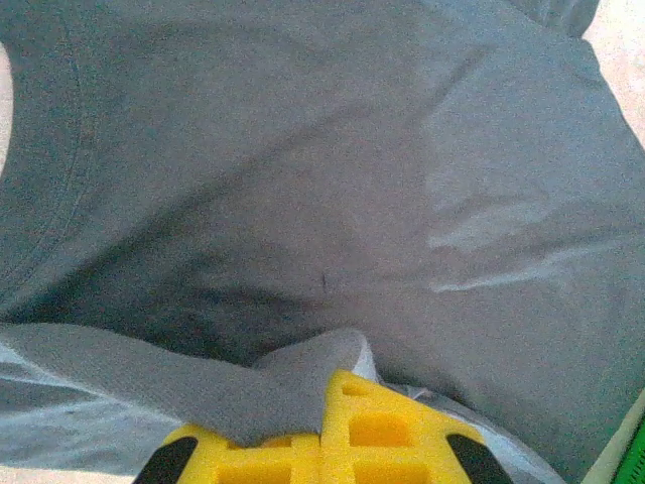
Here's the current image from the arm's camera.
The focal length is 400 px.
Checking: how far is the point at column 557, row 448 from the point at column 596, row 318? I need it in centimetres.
Close to 15.8 cm.
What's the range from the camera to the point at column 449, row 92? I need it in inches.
Approximately 9.6 in.
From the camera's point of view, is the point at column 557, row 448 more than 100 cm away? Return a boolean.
false
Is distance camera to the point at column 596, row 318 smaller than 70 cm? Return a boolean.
true
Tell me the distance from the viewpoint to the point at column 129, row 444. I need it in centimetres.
About 22.2 cm from the camera.
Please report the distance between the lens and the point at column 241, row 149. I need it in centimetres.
Roughly 20.5 cm.
